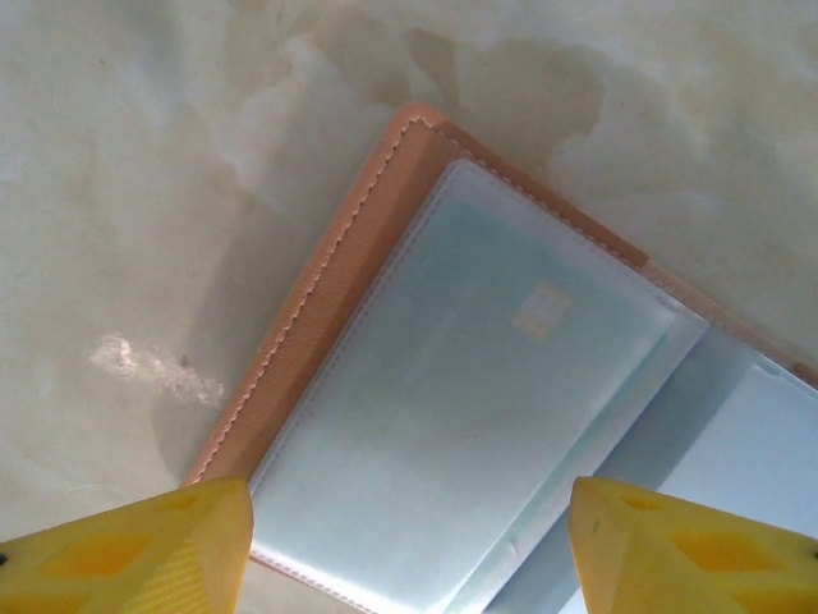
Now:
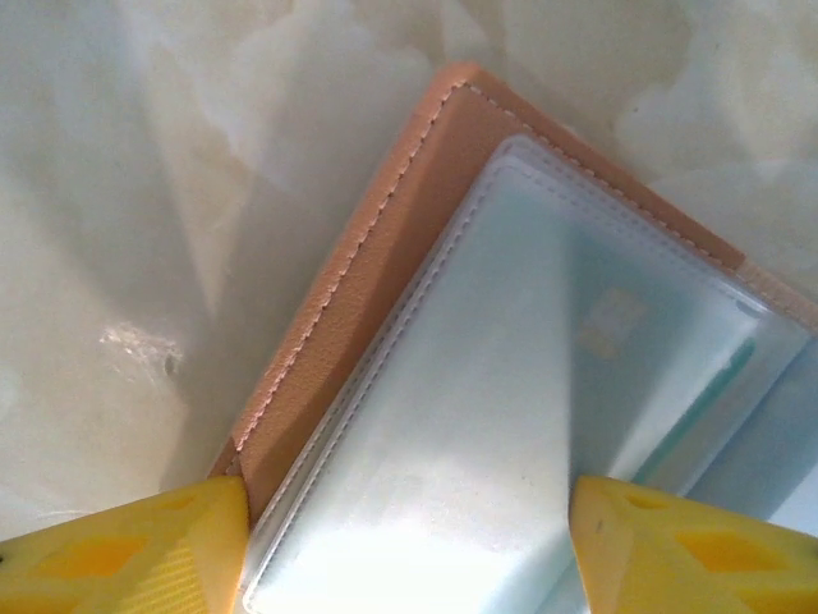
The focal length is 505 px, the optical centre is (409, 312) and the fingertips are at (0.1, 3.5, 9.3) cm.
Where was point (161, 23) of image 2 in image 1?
[188, 85]
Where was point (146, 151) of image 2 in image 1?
[169, 183]
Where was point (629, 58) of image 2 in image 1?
[555, 112]
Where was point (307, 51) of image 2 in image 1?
[301, 104]
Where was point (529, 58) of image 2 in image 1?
[477, 111]
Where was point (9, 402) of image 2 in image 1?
[47, 389]
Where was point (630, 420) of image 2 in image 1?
[566, 399]
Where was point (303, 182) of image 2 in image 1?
[294, 205]
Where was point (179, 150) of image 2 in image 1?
[196, 182]
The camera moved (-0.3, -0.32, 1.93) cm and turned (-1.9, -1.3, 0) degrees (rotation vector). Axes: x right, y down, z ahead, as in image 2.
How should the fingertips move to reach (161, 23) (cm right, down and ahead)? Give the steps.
Same point in image 1: (188, 85)
Lens distortion: small
Without the rotation = (188, 85) rotated by (1.9, 1.3, 0) degrees = (198, 67)
Shift in y = 67 − 23 = 44 px
Pixels from centre = 67 − 312 = -245 px
Depth = (focal length × move down − pixels from centre × move ahead) / shift = (505 × (-0.32) − (-245) × 1.93) / 44 = (-161.6 − (-472.85)) / 44 = 311.25 / 44 = 7.1 cm
Right of the camera = (x − centre x) × depth / focal length = (161 − 409) × 7.1 / 505 = -3.5 cm
Down from the camera = (y − centre y) × depth / focal length = (23 − 312) × 7.1 / 505 = -4.1 cm
Offset = (right, down, depth) − fingertips = (-3.5, -4.1, 7.1) − (0.1, 3.5, 9.3) = (-3.6, -7.6, -2.2) cm
Between the fingers? no
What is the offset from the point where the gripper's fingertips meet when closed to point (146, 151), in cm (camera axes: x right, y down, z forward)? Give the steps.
Same point in image 1: (169, 183)
Lens distortion: small
Without the rotation = (169, 183) rotated by (1.9, 1.3, 0) degrees = (181, 166)
Shift in x = 181 − 146 = 35 px
Pixels from centre = 181 − 409 = -228 px
Depth = (focal length × move right − pixels from centre × move ahead) / shift = (505 × (-0.3) − (-228) × 1.93) / 35 = (-151.5 − (-440.04)) / 35 = 288.54 / 35 = 8.2 cm
Right of the camera = (x − centre x) × depth / focal length = (146 − 409) × 8.2 / 505 = -4.3 cm
Down from the camera = (y − centre y) × depth / focal length = (151 − 312) × 8.2 / 505 = -2.6 cm
Offset = (right, down, depth) − fingertips = (-4.3, -2.6, 8.2) − (0.1, 3.5, 9.3) = (-4.4, -6.1, -1.1) cm
Between the fingers? no
